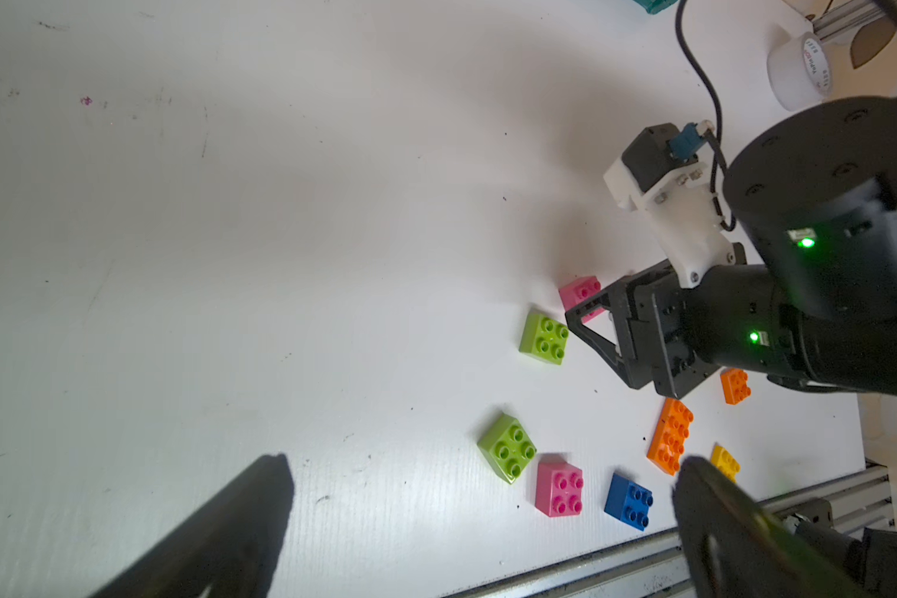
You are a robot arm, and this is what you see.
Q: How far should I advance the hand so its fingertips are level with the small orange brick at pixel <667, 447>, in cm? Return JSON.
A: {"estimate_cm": 20.0}
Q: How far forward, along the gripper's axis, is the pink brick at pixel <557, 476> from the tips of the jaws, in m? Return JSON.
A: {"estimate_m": 0.140}
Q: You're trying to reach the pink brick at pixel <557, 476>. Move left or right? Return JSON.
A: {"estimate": "right"}
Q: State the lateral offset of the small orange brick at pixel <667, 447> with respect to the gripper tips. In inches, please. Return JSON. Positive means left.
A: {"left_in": -7.2}
